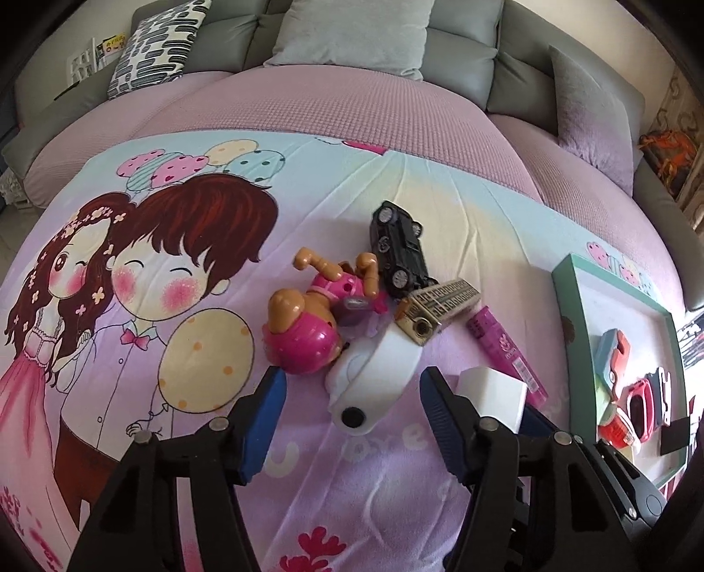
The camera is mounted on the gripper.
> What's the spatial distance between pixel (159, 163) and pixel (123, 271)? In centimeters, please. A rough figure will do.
15 centimeters
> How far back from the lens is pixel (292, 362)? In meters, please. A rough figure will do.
0.12 meters
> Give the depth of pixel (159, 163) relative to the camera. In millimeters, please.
216 millimeters
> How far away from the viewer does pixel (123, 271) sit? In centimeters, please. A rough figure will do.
15 centimeters
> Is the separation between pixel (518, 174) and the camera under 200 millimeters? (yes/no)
no
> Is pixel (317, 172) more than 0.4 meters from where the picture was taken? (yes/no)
no
